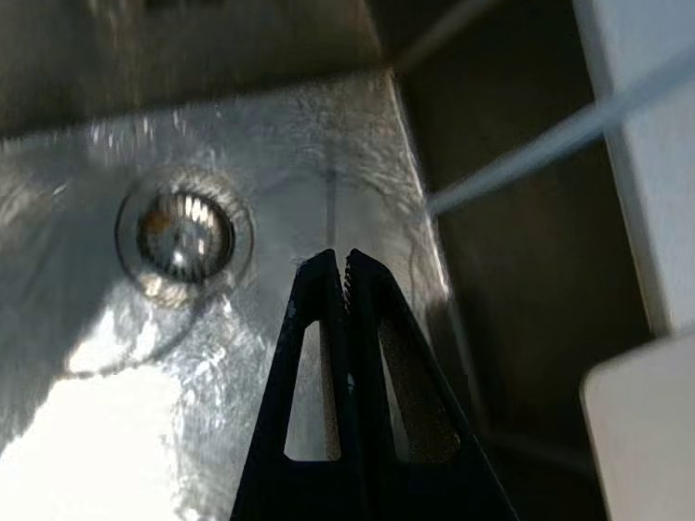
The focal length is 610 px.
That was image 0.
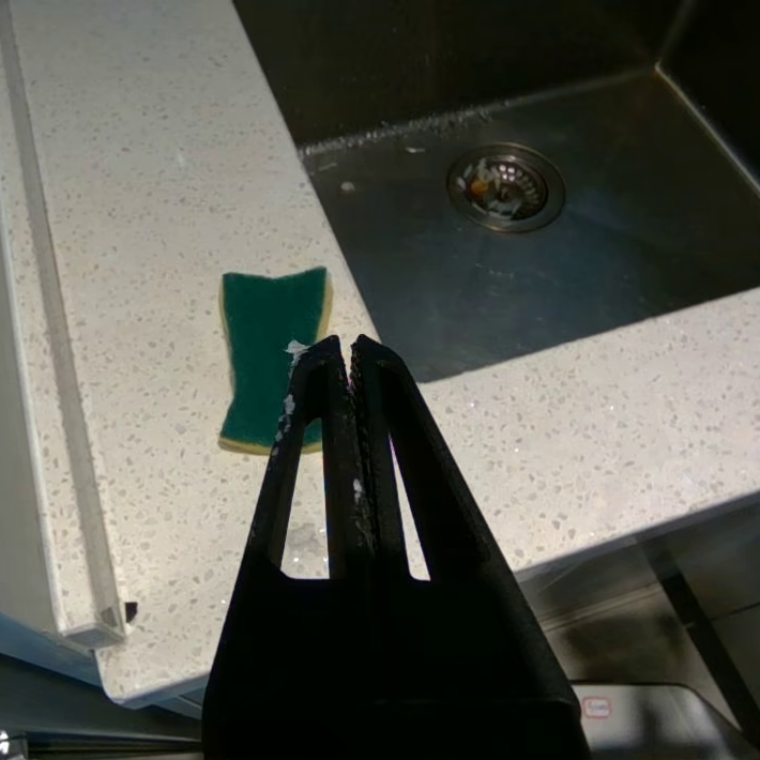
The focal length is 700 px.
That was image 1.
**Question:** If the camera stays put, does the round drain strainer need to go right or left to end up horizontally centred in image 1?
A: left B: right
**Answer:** A

